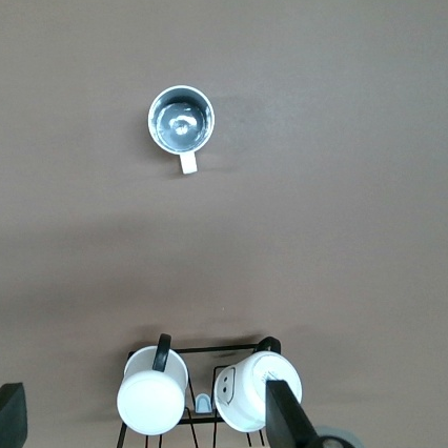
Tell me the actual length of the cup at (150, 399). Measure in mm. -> roughly 129 mm
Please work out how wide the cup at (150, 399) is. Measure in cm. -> roughly 8.7 cm
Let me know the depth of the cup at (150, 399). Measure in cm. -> roughly 54.2 cm
